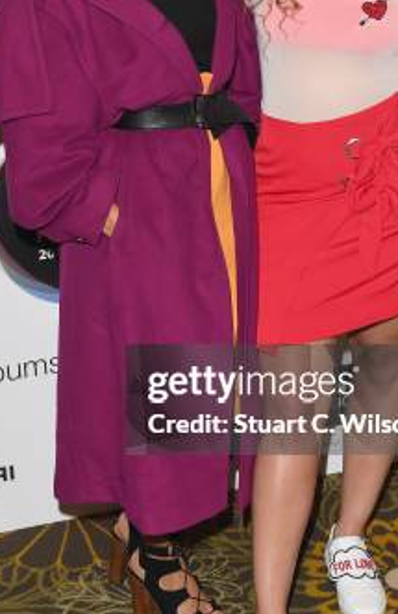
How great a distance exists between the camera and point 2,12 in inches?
90.0

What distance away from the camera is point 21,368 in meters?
3.04

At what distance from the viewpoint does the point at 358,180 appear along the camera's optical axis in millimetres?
2432

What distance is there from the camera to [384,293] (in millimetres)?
2477

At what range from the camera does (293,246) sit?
8.15 ft

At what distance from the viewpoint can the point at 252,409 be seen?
2.61m

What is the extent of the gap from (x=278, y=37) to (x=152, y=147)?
1.06ft

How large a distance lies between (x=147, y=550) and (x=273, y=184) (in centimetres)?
84

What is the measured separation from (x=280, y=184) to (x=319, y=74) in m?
0.24

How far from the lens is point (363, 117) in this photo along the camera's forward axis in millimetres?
2407

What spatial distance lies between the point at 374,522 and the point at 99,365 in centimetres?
92

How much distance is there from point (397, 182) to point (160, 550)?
0.94m

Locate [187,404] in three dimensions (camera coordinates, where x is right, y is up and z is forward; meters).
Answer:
(-0.02, -0.20, 2.57)

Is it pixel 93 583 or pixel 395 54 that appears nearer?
pixel 395 54

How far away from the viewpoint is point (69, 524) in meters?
3.18

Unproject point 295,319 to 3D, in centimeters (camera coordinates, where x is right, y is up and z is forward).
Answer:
(19, -2, 246)

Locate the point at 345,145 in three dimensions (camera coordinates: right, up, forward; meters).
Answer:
(0.28, 0.31, 2.41)

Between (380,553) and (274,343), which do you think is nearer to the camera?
(274,343)

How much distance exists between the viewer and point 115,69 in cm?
229

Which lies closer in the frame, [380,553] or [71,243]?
[71,243]

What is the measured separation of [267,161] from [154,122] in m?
0.27
